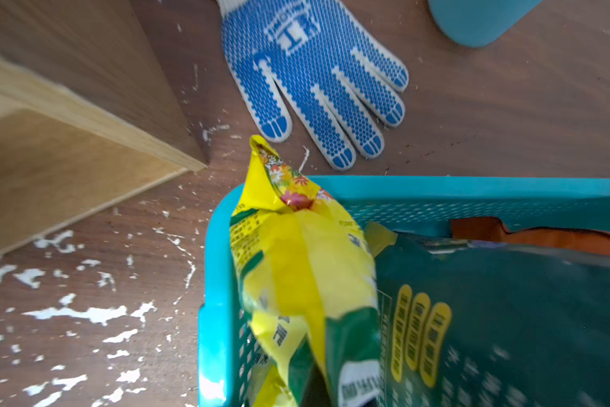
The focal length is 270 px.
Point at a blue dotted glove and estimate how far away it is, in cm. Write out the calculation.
Pixel: (313, 66)
Opposite edges: (246, 106), (345, 6)
Apparent size = sqrt((345 - 246)^2 + (106 - 6)^2) = 141 px
Physical size: about 13.1 cm
Depth = focal length * physical size / apparent size = 270 * 13.1 / 141 = 25.1 cm
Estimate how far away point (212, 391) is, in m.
0.131
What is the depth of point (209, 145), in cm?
23.3
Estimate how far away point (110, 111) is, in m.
0.093
